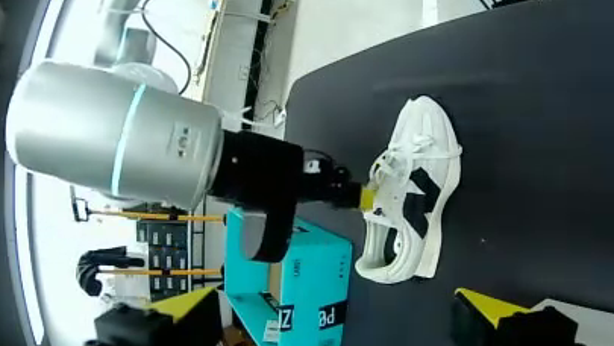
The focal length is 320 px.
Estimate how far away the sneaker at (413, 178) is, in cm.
46.9
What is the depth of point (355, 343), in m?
0.620
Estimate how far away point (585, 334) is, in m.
0.204
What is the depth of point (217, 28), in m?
2.510
